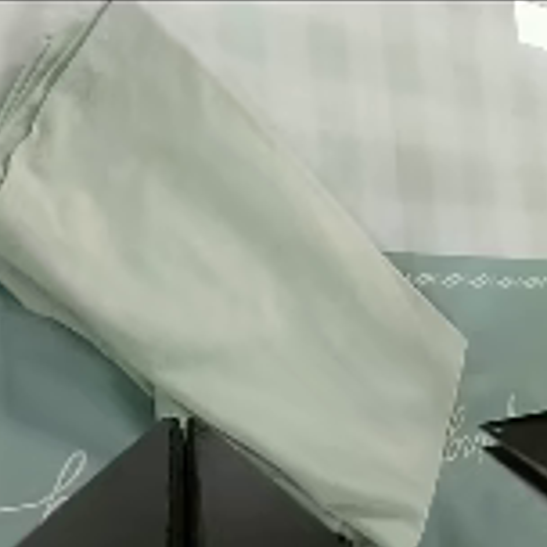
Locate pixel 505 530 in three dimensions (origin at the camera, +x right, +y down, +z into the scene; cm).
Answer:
(17.0, 19.0, 64.5)

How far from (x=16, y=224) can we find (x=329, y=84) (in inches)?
10.04

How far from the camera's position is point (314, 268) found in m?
0.550

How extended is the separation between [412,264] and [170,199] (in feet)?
0.681

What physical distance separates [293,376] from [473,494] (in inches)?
7.56

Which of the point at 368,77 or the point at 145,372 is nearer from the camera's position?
the point at 145,372

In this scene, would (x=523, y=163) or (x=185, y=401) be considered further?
(x=523, y=163)

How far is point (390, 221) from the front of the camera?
23.89 inches

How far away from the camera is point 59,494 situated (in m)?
0.407

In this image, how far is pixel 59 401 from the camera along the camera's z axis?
41.5 cm

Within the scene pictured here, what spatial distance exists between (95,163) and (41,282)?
7.3cm

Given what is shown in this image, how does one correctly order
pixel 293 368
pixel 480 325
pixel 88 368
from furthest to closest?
pixel 480 325 → pixel 293 368 → pixel 88 368

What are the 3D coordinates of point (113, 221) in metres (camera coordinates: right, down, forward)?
(-0.084, -0.028, 0.452)

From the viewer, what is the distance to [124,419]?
43.8 cm

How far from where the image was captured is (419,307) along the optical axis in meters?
0.616

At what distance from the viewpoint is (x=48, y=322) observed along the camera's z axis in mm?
418

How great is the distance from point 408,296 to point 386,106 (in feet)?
0.441

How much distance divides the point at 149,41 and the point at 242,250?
0.425 ft

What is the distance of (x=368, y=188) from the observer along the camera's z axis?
596 millimetres

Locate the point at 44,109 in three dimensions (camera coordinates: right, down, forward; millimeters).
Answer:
(-116, -83, 434)

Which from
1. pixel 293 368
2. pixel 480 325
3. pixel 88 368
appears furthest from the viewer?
pixel 480 325

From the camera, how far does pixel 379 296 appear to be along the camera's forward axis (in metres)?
0.589

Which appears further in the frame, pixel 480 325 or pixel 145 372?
pixel 480 325
